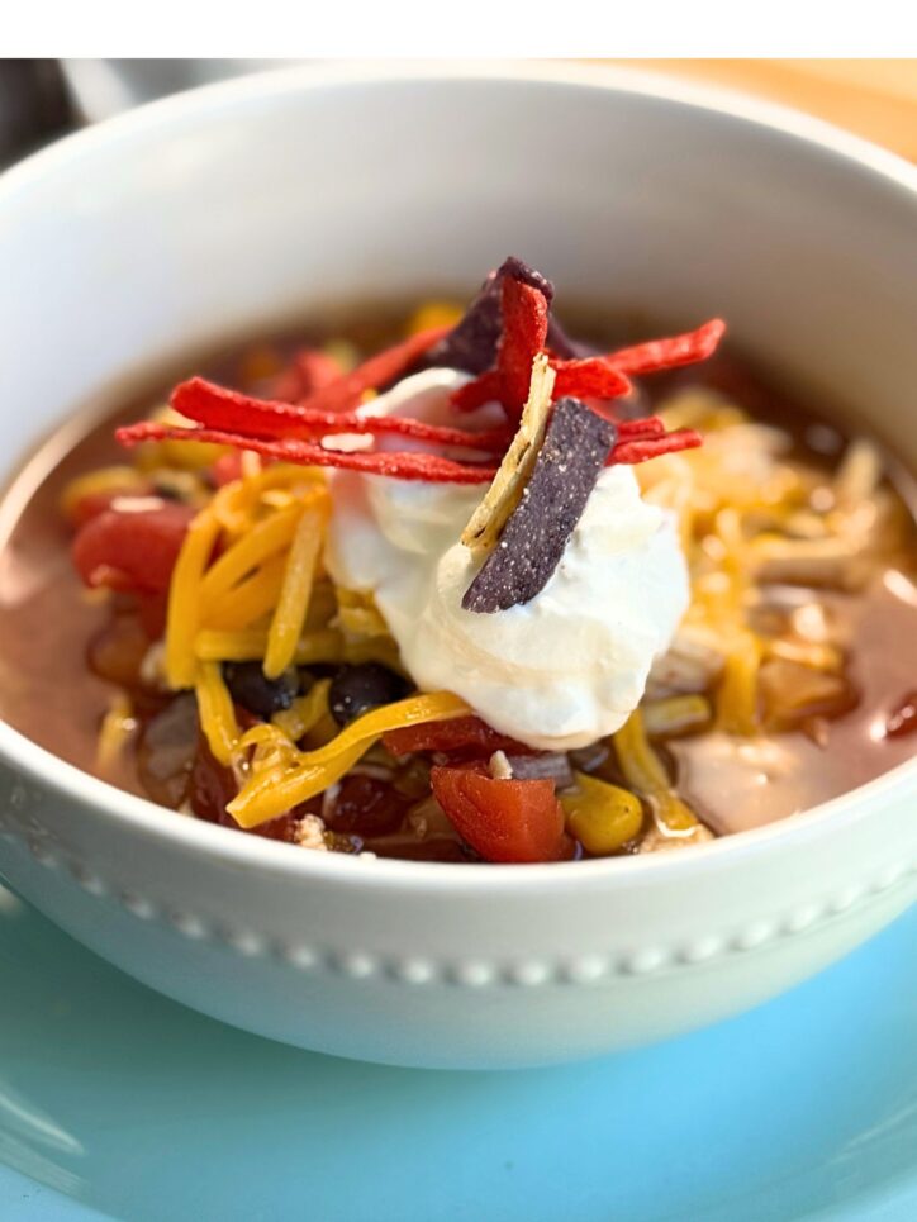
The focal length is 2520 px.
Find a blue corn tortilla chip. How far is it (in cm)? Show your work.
Location: (543, 509)
Endpoints: (490, 613), (594, 413)
Apparent size = sqrt((594 - 490)^2 + (613 - 413)^2) = 225 px
Physical size ≈ 3.0 cm
Depth = focal length * physical size / apparent size = 2520 * 3.0 / 225 = 33.6 cm
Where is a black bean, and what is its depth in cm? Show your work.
Location: (364, 690)
Endpoints: (328, 703), (402, 678)
Apparent size = sqrt((402 - 328)^2 + (703 - 678)^2) = 78 px
Physical size ≈ 1.1 cm
Depth = focal length * physical size / apparent size = 2520 * 1.1 / 78 = 35.5 cm
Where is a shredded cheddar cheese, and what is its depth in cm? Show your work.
Location: (333, 757)
Endpoints: (232, 813), (450, 694)
Apparent size = sqrt((450 - 232)^2 + (813 - 694)^2) = 248 px
Physical size ≈ 3.4 cm
Depth = focal length * physical size / apparent size = 2520 * 3.4 / 248 = 34.5 cm
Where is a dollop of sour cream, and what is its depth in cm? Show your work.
Location: (527, 643)
Endpoints: (333, 480), (645, 674)
Apparent size = sqrt((645 - 333)^2 + (674 - 480)^2) = 367 px
Physical size ≈ 5.0 cm
Depth = focal length * physical size / apparent size = 2520 * 5.0 / 367 = 34.3 cm
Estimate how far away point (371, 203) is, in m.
0.451
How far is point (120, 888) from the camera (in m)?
0.301
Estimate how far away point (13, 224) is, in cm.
40.2
